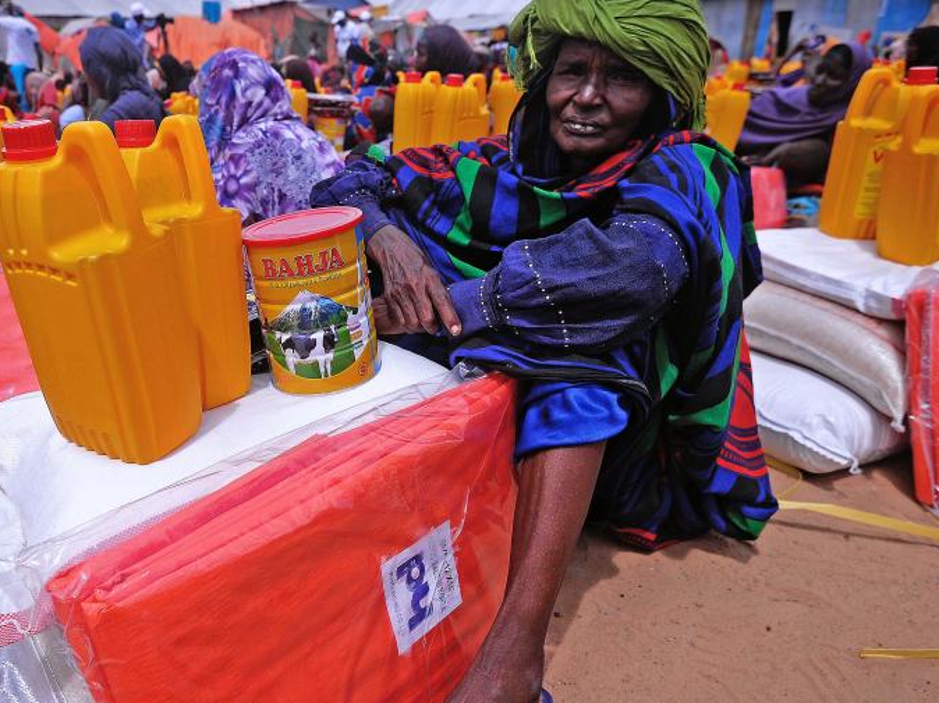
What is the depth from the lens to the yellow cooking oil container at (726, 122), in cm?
398.0
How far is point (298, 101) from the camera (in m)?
5.18
